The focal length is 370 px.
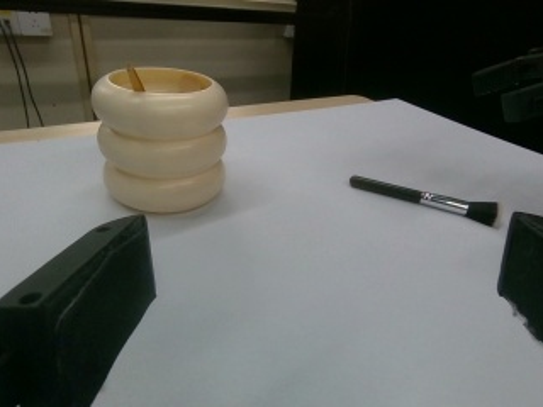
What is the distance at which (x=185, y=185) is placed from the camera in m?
0.300

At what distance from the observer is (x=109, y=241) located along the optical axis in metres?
0.080

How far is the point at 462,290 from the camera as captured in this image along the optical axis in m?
0.263

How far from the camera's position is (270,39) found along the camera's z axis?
1.820 metres

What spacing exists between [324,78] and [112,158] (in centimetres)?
142.1

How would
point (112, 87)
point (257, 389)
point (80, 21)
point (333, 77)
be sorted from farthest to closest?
point (333, 77)
point (80, 21)
point (112, 87)
point (257, 389)

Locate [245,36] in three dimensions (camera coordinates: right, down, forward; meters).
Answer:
(-0.121, -0.784, 1.725)

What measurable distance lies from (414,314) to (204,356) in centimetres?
13.8

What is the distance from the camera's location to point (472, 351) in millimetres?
218

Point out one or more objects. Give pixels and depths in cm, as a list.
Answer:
- wooden stick [134, 78]: 25.2 cm

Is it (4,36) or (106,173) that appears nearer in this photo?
(106,173)

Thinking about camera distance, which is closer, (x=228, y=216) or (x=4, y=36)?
(x=228, y=216)

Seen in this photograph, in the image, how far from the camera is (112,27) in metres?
1.362

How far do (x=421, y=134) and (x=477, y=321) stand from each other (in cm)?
37.1

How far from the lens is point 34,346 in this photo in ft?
0.199

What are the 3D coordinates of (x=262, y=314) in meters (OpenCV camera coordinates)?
(-0.005, 0.069, 0.229)

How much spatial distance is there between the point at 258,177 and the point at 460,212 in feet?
0.672

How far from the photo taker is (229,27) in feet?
5.437
